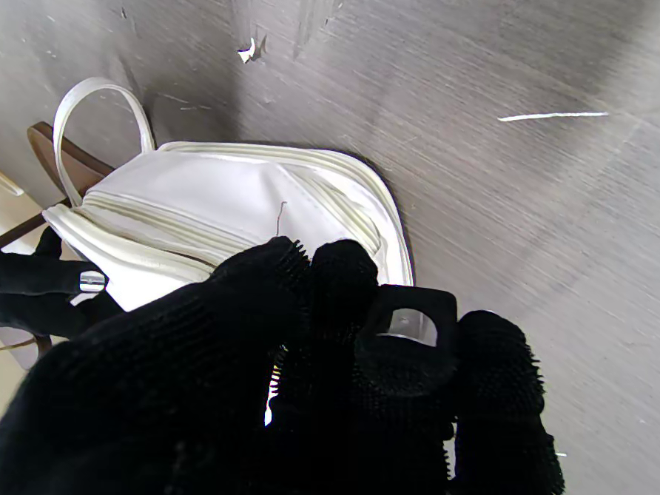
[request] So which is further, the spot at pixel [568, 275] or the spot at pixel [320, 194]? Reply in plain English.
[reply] The spot at pixel [320, 194], I'd say.
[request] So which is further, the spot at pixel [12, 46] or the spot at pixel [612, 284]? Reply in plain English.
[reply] The spot at pixel [12, 46], I'd say.
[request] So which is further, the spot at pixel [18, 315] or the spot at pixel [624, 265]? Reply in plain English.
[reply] The spot at pixel [18, 315], I'd say.
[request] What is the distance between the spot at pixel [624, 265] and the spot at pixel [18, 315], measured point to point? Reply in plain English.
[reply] Roughly 0.328 metres in a straight line.
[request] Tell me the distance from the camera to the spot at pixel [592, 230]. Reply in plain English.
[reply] Depth: 0.177 metres.
